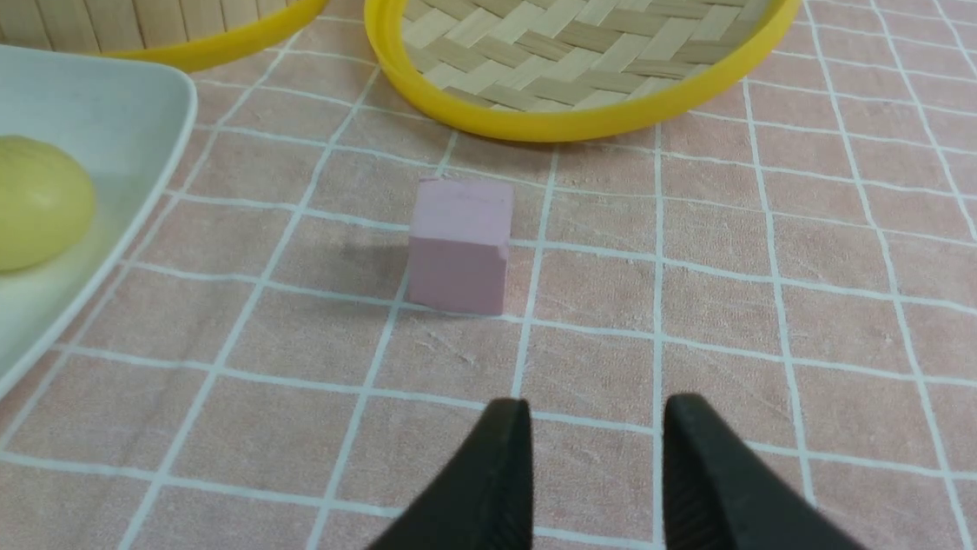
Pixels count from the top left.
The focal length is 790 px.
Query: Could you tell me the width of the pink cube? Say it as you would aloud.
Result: thirty-four millimetres
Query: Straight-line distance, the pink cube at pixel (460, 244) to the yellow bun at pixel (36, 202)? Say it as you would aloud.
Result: one hundred thirty-eight millimetres
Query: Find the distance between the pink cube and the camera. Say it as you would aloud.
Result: two hundred sixty-five millimetres
